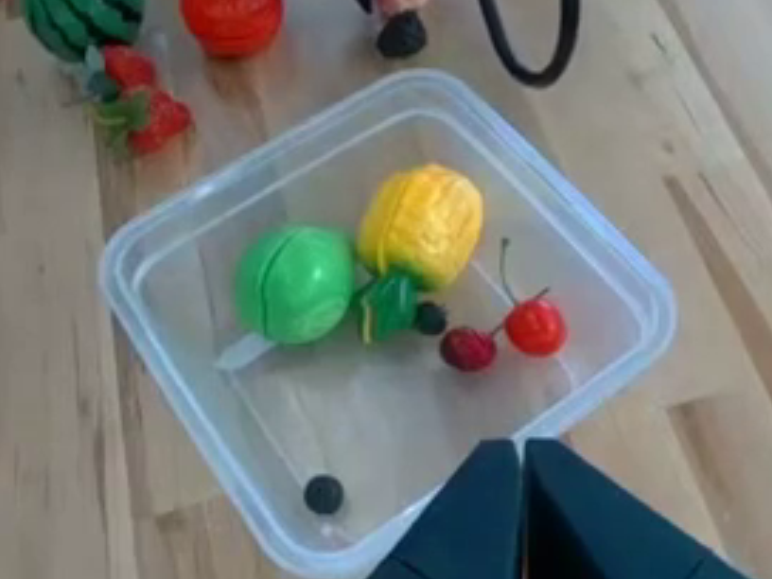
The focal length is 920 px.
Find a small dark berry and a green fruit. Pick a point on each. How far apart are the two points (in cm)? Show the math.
Small dark berry: pixel (324, 492), depth ≈ 36.5 cm
Green fruit: pixel (293, 276), depth ≈ 37.7 cm
Difference in the image plane ≈ 8.7 cm
Depth difference = 37.7 - 36.5 = 1.2 cm
Straight-line distance = √(difference in the image plane² + depth difference²) = √(8.7² + 1.2²) = 8.8 cm
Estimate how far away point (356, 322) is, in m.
0.413
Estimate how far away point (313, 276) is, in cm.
37.6
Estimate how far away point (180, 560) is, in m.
0.363
